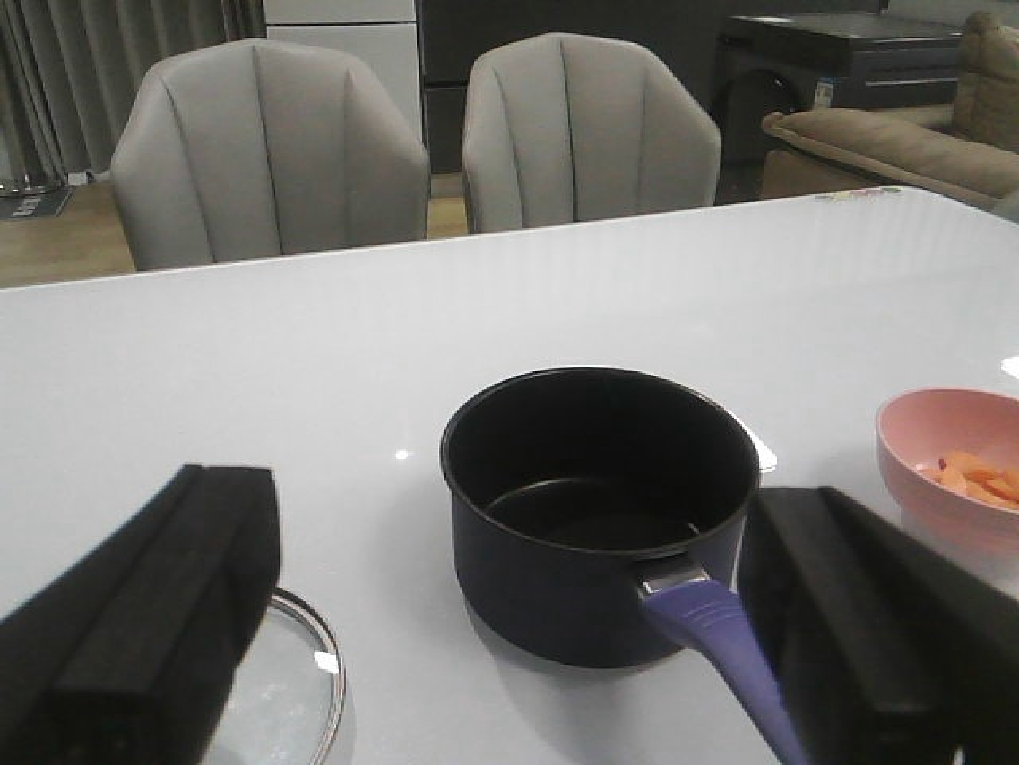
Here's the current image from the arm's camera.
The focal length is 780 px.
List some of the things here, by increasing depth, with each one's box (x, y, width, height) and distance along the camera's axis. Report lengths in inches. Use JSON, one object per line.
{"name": "glass pot lid", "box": [202, 588, 144, 177], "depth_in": 14.8}
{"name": "black saucepan", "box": [441, 367, 365, 398], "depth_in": 19.0}
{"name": "orange carrot piece", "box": [939, 464, 29, 32], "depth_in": 19.5}
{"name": "orange carrot piece", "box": [941, 449, 59, 32], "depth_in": 20.1}
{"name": "pink bowl", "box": [876, 389, 143, 164], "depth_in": 20.2}
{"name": "grey upholstered chair", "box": [111, 40, 319, 229], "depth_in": 47.1}
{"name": "grey upholstered chair", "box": [462, 33, 259, 200], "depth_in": 52.5}
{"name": "brown sofa", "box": [761, 13, 258, 196], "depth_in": 55.4}

